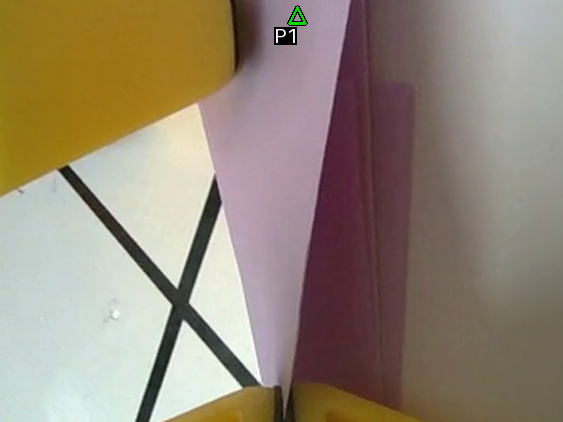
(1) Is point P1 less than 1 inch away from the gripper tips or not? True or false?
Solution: false
